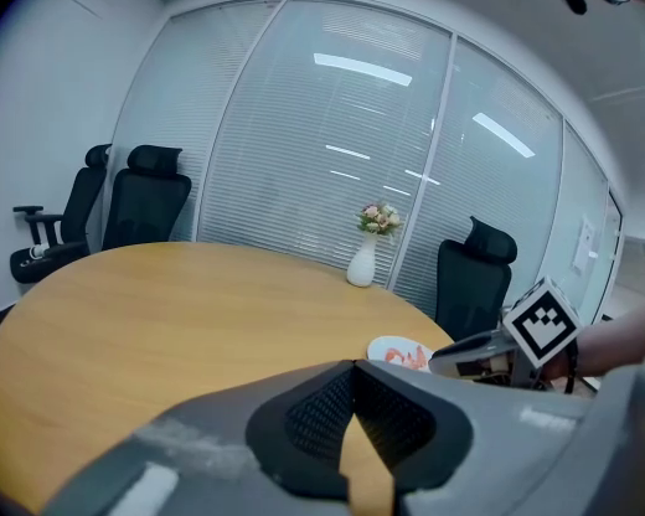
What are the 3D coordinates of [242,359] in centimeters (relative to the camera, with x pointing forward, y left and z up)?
(23.3, 11.3, -13.8)

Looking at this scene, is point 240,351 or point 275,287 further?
point 275,287

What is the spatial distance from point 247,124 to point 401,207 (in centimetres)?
87.5

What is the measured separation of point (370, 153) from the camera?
797 millimetres

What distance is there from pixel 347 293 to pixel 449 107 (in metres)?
1.074

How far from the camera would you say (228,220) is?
926 mm

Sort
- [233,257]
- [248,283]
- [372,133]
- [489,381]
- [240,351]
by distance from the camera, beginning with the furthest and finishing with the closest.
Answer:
[372,133]
[233,257]
[248,283]
[240,351]
[489,381]

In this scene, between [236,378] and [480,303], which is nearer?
[236,378]

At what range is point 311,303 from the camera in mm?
452

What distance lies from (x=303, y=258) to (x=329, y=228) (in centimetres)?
18.9

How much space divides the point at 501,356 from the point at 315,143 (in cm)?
96.9

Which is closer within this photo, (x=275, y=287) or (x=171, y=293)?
(x=171, y=293)

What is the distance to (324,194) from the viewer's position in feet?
2.818

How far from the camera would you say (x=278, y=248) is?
93.1cm

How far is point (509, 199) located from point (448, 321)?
824 mm

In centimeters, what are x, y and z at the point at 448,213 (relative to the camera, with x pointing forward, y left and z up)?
(81.0, -63.1, 23.0)

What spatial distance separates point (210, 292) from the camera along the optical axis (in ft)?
1.256

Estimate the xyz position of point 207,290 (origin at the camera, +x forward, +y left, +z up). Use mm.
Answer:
(383, 253, -70)

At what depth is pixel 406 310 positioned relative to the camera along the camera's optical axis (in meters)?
0.530

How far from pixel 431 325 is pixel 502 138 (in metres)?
1.163

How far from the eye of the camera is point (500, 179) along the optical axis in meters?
0.732

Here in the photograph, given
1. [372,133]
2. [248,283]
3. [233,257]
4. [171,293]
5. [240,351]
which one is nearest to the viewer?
[240,351]

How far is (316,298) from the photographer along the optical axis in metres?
0.489
